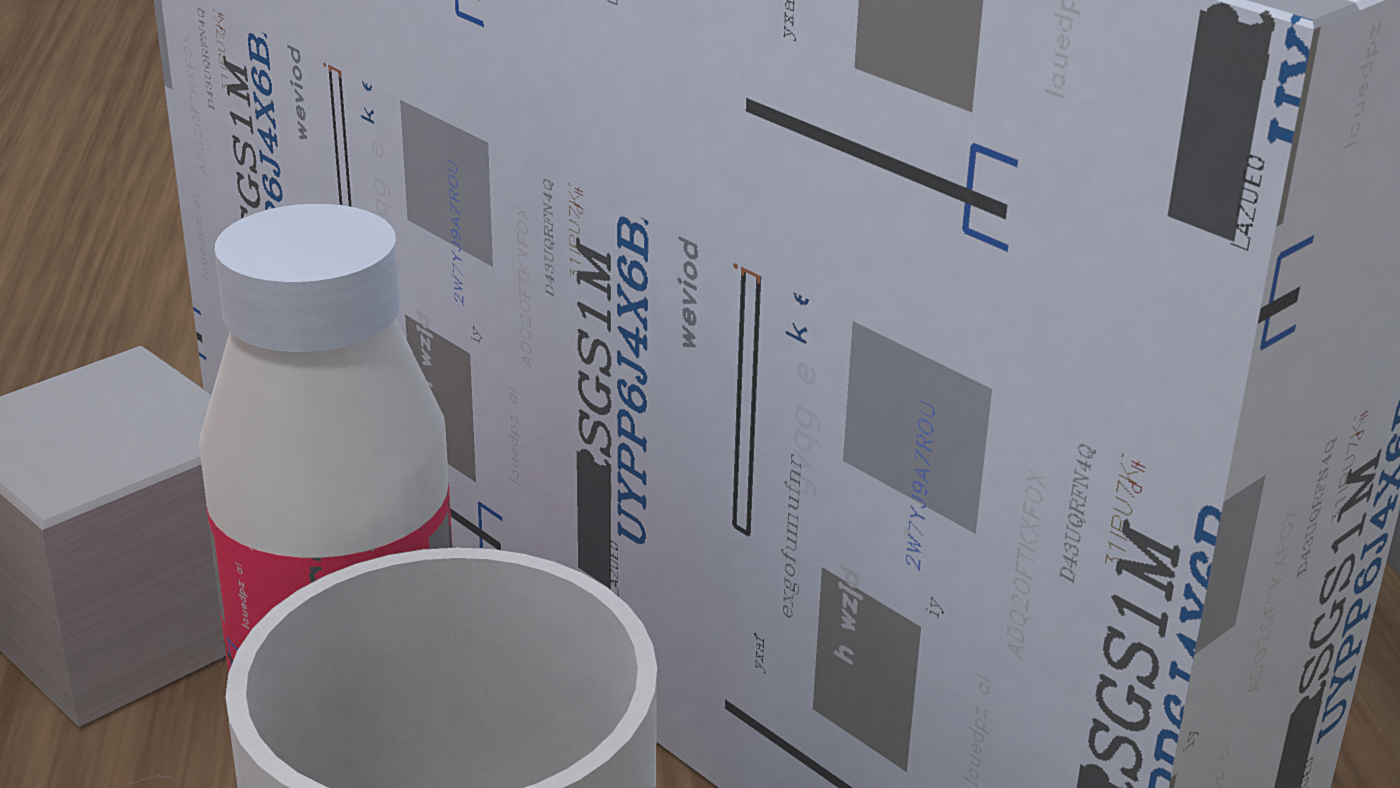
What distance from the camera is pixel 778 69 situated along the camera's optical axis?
0.304 meters

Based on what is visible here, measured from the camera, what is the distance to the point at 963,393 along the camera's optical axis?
0.298 metres

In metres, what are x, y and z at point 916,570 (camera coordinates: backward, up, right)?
(-0.320, -0.029, 0.036)

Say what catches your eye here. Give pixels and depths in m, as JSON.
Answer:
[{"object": "cube", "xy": [106, 534], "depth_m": 0.386}]

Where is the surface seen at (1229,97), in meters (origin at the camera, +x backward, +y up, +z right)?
(-0.244, 0.038, 0.067)

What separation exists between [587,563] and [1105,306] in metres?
0.156

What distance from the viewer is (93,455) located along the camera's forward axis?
1.299ft

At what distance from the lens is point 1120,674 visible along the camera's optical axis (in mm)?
293

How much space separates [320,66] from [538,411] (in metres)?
0.089

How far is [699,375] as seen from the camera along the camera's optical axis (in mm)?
346

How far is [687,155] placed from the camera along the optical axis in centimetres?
32.8

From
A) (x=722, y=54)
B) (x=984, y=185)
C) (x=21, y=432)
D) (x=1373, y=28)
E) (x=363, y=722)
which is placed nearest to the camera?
(x=1373, y=28)

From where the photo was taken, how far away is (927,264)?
11.58 inches

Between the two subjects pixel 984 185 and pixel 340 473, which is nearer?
pixel 984 185

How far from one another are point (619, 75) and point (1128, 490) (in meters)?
0.117

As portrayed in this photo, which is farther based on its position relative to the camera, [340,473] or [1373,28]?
[340,473]

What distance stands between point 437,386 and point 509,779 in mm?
101

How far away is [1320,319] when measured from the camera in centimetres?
26.6
